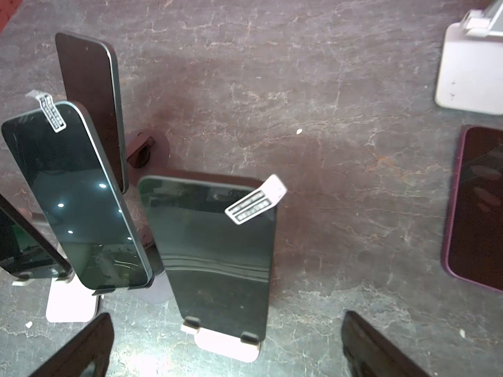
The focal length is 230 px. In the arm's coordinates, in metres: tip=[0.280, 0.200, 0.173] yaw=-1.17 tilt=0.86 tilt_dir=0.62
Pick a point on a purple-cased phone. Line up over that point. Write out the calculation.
Purple-cased phone: at (497, 240)
Going straight down, the gripper lands at: (246, 311)
Gap right in the image ≈ 0.214 m
Gap up in the image ≈ 0.049 m
Image right, in the arm's axes = (cos(yaw), sin(yaw)) = (cos(-1.17), sin(-1.17)) = (0.390, -0.921)
Image up, in the arm's axes = (-sin(yaw), cos(yaw)) = (0.921, 0.390)
Move = gap right × image right + gap up × image up = 0.214 × (0.390, -0.921) + 0.049 × (0.921, 0.390) = (0.129, -0.178) m
New position = tip + move = (0.280, 0.200) + (0.129, -0.178) = (0.409, 0.022) m
Distance to move = √(0.129² + (-0.178)²) = 0.220 m
Already lined up (within 0.02 m)? 0.220 ≥ 0.02, so no
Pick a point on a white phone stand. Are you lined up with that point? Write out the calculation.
White phone stand: at (478, 61)
Going straight down, the gripper lands at: (246, 311)
Gap right in the image ≈ 0.258 m
Gap up in the image ≈ 0.233 m
Image right, in the arm's axes = (cos(yaw), sin(yaw)) = (cos(-1.17), sin(-1.17)) = (0.390, -0.921)
Image up, in the arm's axes = (-sin(yaw), cos(yaw)) = (0.921, 0.390)
Move = gap right × image right + gap up × image up = 0.258 × (0.390, -0.921) + 0.233 × (0.921, 0.390) = (0.315, -0.147) m
New position = tip + move = (0.280, 0.200) + (0.315, -0.147) = (0.595, 0.053) m
Distance to move = √(0.315² + (-0.147)²) = 0.348 m
Lined up (within 0.02 m)? 0.348 ≥ 0.02, so no
